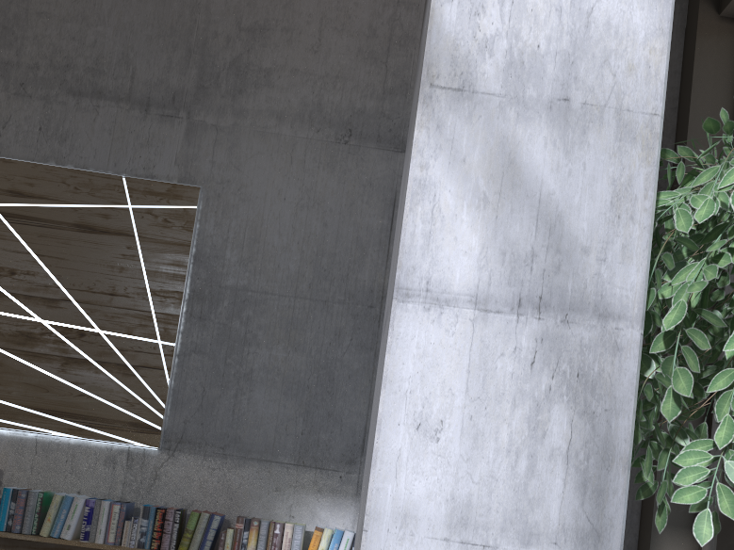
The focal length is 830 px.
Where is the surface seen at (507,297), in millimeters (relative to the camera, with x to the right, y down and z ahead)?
(224, 36, 1321)

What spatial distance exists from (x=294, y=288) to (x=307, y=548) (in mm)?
1475

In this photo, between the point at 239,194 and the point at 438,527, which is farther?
the point at 239,194

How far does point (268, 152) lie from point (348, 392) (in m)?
1.48

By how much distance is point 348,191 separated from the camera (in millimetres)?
4937

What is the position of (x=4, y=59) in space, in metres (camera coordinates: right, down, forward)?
(-2.09, -1.23, 5.06)

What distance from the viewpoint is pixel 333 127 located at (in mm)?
5026

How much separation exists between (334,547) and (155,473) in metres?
1.11

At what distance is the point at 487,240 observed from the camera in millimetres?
1341

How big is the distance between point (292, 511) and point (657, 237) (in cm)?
335

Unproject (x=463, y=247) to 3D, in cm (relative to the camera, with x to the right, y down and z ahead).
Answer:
(15, -4, 134)

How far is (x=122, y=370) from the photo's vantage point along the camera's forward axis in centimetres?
463

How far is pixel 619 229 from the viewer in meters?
1.35

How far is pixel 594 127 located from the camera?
1.39 metres

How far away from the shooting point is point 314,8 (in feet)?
17.1

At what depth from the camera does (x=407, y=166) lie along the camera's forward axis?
154cm

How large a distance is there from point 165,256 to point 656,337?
376 cm

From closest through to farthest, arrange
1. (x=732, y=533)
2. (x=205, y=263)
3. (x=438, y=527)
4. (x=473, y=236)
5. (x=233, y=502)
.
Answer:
1. (x=438, y=527)
2. (x=473, y=236)
3. (x=732, y=533)
4. (x=233, y=502)
5. (x=205, y=263)

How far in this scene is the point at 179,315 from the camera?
4709 millimetres

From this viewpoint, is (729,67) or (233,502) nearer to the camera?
(233,502)

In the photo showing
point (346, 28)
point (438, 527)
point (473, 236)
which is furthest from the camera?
point (346, 28)

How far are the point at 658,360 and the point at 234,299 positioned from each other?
346 centimetres

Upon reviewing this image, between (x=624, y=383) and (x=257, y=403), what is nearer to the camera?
(x=624, y=383)
